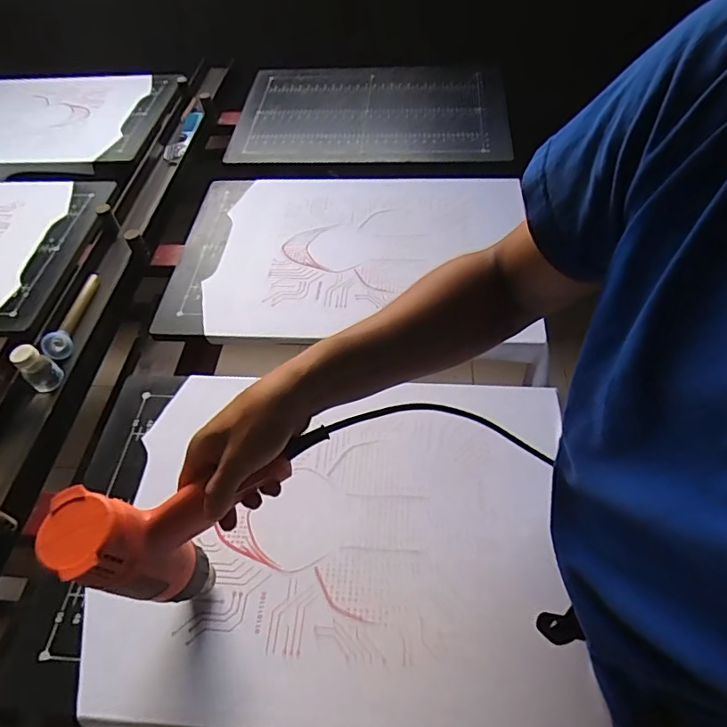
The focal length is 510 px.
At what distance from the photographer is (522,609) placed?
52.2 centimetres

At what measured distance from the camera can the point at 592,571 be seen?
0.38 meters

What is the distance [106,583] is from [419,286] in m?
0.35

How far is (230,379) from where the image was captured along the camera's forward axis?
29.32 inches

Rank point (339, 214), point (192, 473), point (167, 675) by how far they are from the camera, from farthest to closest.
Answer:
point (339, 214) → point (167, 675) → point (192, 473)

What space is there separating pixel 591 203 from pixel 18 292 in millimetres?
934

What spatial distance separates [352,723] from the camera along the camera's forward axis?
478mm

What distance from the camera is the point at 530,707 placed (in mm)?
477

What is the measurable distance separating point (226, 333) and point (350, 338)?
1.369 feet

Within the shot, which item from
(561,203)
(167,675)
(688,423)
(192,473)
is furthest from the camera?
(167,675)

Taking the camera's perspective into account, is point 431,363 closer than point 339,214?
Yes

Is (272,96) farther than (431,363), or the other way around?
(272,96)

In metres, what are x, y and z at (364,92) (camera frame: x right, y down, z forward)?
(0.003, -0.670, 1.260)

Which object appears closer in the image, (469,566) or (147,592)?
(147,592)

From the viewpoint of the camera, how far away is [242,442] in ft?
1.23

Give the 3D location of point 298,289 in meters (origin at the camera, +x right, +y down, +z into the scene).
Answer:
(-0.108, -0.121, 0.840)

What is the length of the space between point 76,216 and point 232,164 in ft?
1.08

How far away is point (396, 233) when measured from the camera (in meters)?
0.93

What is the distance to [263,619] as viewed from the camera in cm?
53.4

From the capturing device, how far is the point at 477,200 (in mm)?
968

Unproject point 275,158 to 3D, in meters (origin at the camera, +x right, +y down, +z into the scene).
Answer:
(-0.191, -0.446, 1.108)

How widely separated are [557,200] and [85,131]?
1.37m

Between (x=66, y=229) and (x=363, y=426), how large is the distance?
730mm
